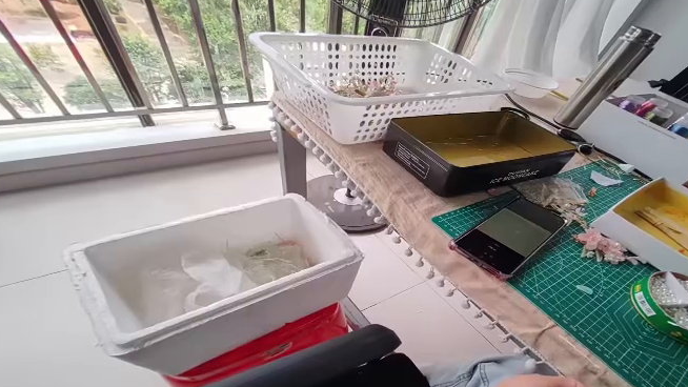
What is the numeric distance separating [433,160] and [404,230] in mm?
118

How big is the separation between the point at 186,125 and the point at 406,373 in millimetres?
1527

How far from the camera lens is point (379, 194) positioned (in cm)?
43.4

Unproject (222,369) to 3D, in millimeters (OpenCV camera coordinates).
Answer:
(-180, 344, 475)

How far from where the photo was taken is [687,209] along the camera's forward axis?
445mm

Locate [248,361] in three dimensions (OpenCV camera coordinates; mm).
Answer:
(-149, 342, 492)

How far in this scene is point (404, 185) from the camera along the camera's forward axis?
43.4cm

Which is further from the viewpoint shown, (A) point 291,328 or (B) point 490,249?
(A) point 291,328

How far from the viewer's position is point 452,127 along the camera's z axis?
609 mm

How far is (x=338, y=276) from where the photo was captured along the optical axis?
0.492 m

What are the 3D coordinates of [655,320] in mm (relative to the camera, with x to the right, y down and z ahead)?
(316, 167, 265)

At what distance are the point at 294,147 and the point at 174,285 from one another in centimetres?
40.1

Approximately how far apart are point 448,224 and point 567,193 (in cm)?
21.2

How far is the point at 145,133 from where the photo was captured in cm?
155.8

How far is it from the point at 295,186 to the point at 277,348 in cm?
41.2

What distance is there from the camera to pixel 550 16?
163.0 cm

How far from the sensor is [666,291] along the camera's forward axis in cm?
29.6

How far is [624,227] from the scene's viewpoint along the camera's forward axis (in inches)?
13.92

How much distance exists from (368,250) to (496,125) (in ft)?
2.056
